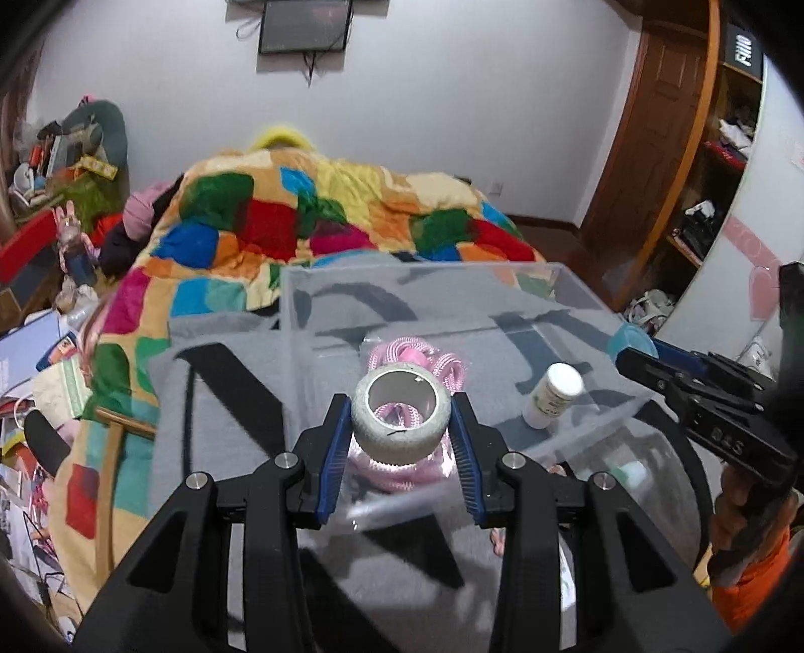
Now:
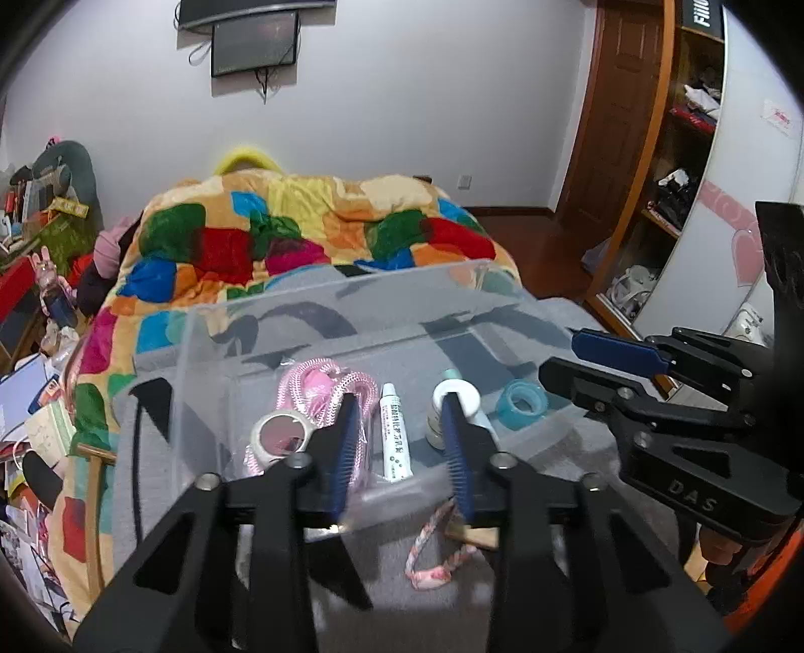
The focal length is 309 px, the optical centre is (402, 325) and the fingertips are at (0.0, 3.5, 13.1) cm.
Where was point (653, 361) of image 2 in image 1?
[695, 366]
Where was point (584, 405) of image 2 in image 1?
[649, 384]
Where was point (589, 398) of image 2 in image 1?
[654, 377]
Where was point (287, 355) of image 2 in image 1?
[367, 332]
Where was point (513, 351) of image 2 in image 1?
[571, 351]
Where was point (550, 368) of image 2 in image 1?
[627, 356]
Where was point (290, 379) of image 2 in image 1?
[385, 355]
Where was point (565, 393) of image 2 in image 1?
[636, 375]
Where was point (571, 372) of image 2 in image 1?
[643, 359]
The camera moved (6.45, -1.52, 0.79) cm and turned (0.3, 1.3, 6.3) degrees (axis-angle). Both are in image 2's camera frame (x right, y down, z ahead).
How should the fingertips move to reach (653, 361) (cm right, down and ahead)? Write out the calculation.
Same point in image 1: (695, 366)
Lens distortion: too large to triangulate
Depth by eye ≈ 11.8 cm
Right of the camera ≈ 12.8 cm
Down from the camera ≈ 1.9 cm
From the fingertips = (right, down, depth) - fingertips = (12.8, 1.9, 11.8) - (0.0, 3.5, 13.1) = (12.8, -1.6, -1.3) cm
Is that point where the fingertips would close? no
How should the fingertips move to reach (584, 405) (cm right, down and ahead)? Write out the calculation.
Same point in image 1: (649, 384)
Lens distortion: too large to triangulate
Depth by eye ≈ 11.3 cm
Right of the camera ≈ 7.9 cm
Down from the camera ≈ 3.4 cm
From the fingertips = (right, down, depth) - fingertips = (7.9, 3.4, 11.3) - (0.0, 3.5, 13.1) = (7.9, -0.1, -1.8) cm
Is that point where the fingertips would close? no
